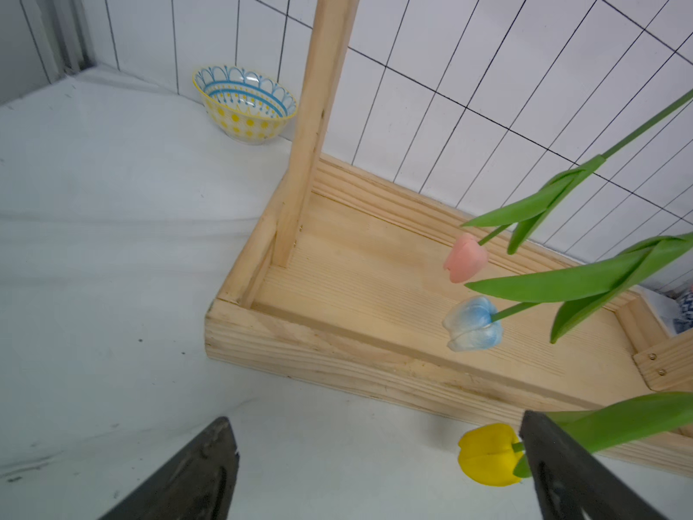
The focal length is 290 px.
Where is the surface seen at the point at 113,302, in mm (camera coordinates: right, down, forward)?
(-164, 29, 222)

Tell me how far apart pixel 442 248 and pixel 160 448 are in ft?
1.097

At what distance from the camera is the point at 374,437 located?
22.5 centimetres

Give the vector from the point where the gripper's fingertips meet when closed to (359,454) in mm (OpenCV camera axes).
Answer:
(3, 84, 119)

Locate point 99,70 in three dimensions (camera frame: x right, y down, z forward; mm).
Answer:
(-293, -212, 377)

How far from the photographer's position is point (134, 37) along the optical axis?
0.371m

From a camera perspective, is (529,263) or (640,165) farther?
(640,165)

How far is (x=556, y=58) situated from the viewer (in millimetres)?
347

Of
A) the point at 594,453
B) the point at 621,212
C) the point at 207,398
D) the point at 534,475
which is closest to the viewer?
the point at 534,475

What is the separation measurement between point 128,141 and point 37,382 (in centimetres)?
23.2

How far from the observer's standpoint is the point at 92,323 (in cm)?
21.0

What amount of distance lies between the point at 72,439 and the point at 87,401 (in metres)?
0.018

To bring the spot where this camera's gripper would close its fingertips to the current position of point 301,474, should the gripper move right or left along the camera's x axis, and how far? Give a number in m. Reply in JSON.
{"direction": "left", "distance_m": 0.037}

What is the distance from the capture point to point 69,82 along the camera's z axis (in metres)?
0.349

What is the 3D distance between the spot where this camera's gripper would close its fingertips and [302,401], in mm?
143

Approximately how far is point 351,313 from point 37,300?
8.64 inches

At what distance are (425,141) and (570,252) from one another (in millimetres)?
393

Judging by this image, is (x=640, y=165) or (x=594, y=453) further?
(x=640, y=165)

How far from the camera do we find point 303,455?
202 millimetres

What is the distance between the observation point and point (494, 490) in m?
0.228

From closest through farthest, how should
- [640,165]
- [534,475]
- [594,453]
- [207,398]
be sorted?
[534,475] → [207,398] → [594,453] → [640,165]

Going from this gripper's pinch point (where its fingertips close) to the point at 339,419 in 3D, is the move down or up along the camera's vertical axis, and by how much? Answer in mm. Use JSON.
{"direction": "down", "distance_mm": 64}

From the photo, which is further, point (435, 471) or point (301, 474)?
point (435, 471)

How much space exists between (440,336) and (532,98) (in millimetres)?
331

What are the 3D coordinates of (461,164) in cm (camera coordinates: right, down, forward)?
(18.1, -13.9, 44.1)

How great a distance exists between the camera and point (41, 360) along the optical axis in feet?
0.624

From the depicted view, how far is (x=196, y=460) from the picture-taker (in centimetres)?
7.9
